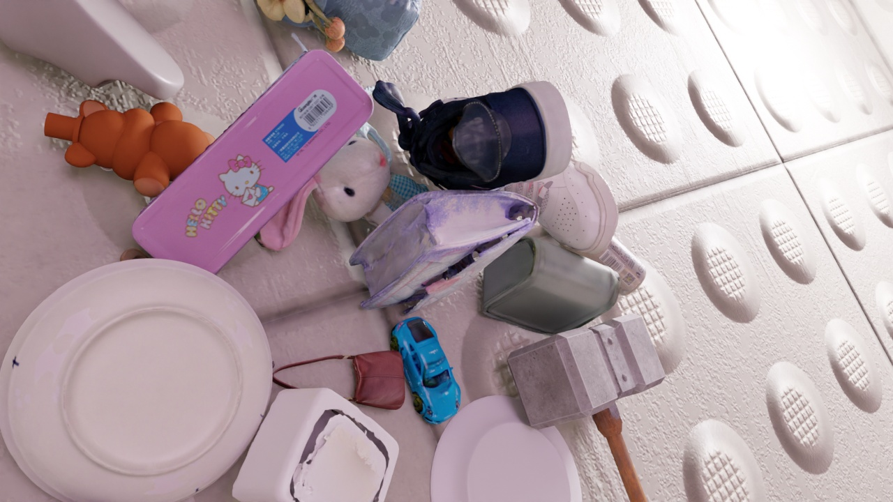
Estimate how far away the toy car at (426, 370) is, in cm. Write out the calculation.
Opposite edges: (405, 319), (446, 421)
Physical span across the line of sight ≈ 10.7 cm
Apparent span = √((446 - 405)² + (421 - 319)²) = 110 px
Focal length ≈ 640 px
Depth = focal length × physical span / apparent span = 640 × 10.7 / 110 = 62.3 cm
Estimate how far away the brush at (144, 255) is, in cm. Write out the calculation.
Opposite edges: (121, 254), (274, 362)
Physical span across the line of sight ≈ 15.4 cm
Apparent span = √((274 - 121)² + (362 - 254)²) = 187 px
Depth = focal length × physical span / apparent span = 640 × 15.4 / 187 = 52.7 cm
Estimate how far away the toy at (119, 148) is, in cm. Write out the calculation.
Opposite edges: (49, 113), (184, 169)
Physical span across the line of sight ≈ 12.2 cm
Apparent span = √((184 - 49)² + (169 - 113)²) = 146 px
Depth = focal length × physical span / apparent span = 640 × 12.2 / 146 = 53.5 cm
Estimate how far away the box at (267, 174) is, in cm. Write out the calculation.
Opposite edges: (343, 68), (155, 258)
Physical span across the line of sight ≈ 21.8 cm
Apparent span = √((343 - 155)² + (258 - 68)²) = 267 px
Depth = focal length × physical span / apparent span = 640 × 21.8 / 267 = 52.3 cm
